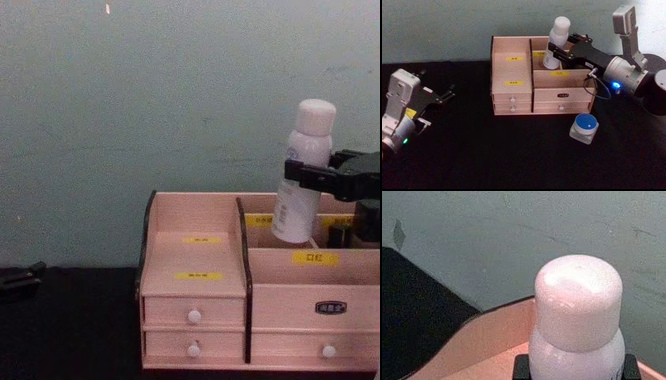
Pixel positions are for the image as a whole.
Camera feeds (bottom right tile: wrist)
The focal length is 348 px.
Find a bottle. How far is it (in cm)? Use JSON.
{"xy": [578, 338], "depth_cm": 12.3}
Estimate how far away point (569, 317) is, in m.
0.119
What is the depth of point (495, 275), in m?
0.561
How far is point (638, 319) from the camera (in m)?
0.384
